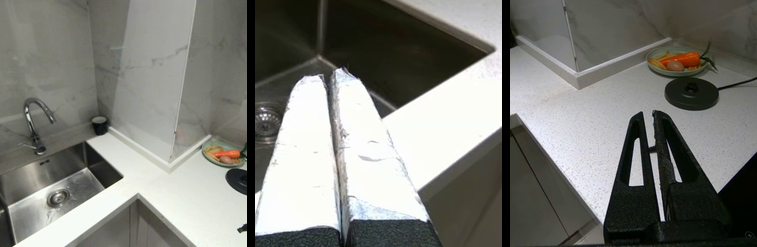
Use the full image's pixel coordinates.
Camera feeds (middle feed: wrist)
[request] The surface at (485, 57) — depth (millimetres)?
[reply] 679 millimetres
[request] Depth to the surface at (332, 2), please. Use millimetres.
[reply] 813 millimetres
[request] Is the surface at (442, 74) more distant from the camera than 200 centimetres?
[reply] No
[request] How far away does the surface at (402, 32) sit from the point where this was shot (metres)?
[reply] 0.751 metres
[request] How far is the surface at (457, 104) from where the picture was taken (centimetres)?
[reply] 57.8 centimetres
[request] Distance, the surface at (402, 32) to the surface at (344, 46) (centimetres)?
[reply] 14.5 centimetres
